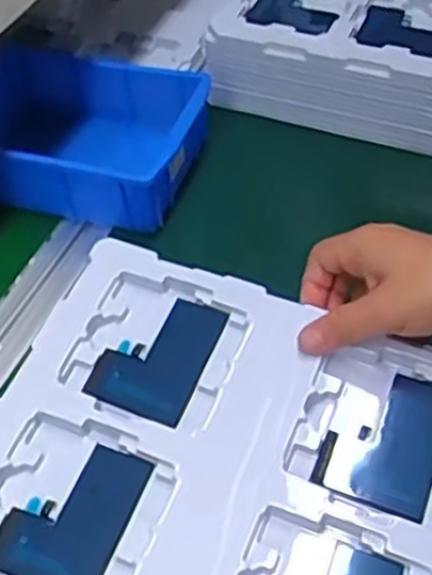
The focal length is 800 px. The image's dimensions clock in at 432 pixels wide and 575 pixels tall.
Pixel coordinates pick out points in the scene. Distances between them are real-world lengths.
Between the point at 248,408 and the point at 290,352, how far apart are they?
42 millimetres

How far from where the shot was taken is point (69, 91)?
667 millimetres

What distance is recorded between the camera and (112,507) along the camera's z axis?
17.13 inches

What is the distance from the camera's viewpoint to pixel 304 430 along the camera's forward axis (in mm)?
444

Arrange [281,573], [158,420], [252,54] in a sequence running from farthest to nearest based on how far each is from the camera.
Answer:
[252,54] > [158,420] > [281,573]

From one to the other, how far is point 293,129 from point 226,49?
0.303 feet

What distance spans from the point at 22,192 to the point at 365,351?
293mm

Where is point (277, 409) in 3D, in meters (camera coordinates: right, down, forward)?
(0.034, 0.066, 0.446)

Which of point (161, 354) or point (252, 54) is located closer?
point (161, 354)

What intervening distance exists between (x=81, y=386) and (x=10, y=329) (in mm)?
114

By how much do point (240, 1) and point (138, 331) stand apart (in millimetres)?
344

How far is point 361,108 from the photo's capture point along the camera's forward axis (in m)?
0.640

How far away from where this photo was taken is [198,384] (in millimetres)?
469

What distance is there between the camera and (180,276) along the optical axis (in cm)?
50.5

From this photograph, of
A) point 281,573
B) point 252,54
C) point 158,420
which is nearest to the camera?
point 281,573

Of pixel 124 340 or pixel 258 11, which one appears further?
pixel 258 11

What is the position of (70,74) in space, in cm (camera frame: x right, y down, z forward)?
(-12.2, -17.9, 66.0)

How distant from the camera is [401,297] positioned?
43.2cm

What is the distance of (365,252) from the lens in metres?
0.447

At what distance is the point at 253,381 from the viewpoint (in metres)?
0.458

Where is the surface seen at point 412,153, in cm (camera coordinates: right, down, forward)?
(16.5, -11.2, 65.3)

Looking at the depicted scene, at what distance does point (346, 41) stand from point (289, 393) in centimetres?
33.2

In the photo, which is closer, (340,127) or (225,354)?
(225,354)
